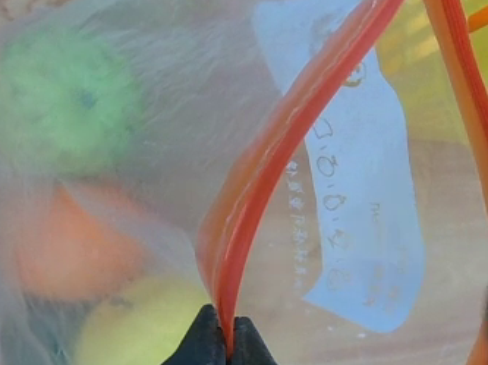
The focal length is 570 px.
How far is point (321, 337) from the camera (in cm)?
41.0
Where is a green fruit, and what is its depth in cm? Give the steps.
Position in the image: (63, 101)
Edge pixels: (65, 28), (65, 176)
Apparent size = 176 - 28 = 148 px
Actual size: about 9.0 cm
Depth = focal length * actual size / apparent size = 570 * 9.0 / 148 = 34.7 cm
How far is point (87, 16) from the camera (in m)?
0.344
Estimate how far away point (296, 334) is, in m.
0.405
